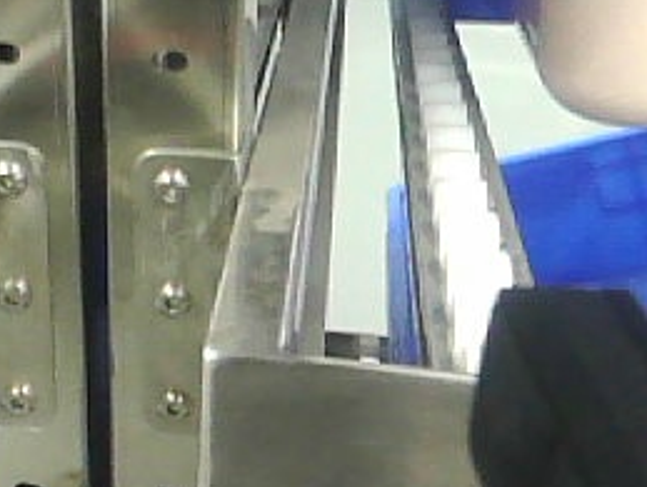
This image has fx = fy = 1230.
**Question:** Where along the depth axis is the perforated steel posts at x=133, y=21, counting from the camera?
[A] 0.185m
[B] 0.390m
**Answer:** B

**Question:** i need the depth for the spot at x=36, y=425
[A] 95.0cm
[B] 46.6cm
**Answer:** B

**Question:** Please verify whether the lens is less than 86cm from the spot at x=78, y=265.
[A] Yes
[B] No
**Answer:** A

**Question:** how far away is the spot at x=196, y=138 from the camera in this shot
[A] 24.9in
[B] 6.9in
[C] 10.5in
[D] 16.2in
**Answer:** D

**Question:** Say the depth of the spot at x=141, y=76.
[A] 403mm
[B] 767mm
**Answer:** A

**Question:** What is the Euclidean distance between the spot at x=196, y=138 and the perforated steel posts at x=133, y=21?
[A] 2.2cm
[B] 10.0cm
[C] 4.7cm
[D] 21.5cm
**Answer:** C

